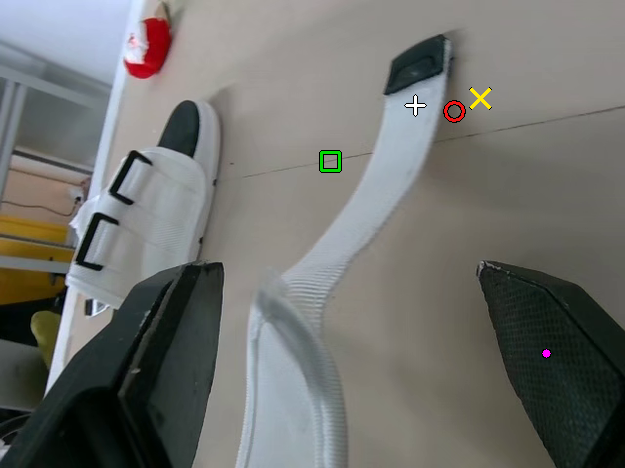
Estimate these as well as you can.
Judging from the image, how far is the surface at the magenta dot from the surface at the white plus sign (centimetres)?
9.0 cm
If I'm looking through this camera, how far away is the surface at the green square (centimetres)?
17.3 cm
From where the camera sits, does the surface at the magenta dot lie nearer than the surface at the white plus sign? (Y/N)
Y
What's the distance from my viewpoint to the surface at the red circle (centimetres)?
12.4 cm
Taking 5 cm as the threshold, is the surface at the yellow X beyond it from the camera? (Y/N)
Y
